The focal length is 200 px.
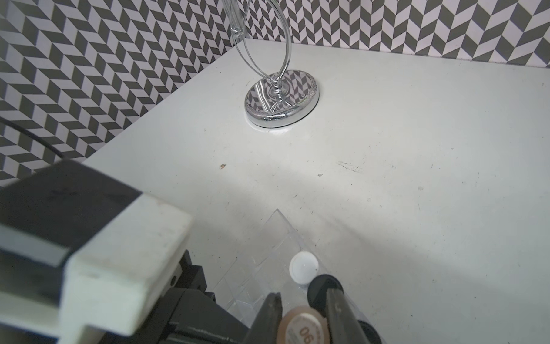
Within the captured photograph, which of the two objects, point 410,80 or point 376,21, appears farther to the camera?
point 376,21

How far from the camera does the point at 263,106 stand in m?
0.400

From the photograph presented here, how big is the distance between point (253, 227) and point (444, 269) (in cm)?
21.1

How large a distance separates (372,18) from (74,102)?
0.638m

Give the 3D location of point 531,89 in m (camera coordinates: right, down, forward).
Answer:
(0.384, -0.118, 0.275)

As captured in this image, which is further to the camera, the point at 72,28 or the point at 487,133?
the point at 72,28

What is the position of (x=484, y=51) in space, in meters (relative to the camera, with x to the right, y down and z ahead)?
(0.356, -0.193, 0.324)

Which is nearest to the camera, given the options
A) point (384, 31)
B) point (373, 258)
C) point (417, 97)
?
point (373, 258)

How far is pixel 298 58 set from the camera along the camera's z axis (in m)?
0.516

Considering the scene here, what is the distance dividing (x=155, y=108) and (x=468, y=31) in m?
0.660

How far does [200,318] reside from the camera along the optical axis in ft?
0.365

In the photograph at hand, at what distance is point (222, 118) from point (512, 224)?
1.520 feet

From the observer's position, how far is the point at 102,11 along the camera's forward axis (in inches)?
18.27

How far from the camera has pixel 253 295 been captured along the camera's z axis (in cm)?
21.6

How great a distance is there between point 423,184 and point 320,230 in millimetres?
138

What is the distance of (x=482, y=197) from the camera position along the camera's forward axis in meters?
0.207

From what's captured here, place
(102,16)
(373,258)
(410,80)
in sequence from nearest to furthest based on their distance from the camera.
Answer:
(373,258) → (410,80) → (102,16)

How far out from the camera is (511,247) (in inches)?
6.78

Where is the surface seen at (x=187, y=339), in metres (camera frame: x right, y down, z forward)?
(-0.044, 0.080, 0.103)

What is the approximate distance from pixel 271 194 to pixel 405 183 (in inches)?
6.93

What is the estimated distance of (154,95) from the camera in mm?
574

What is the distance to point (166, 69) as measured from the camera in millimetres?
577
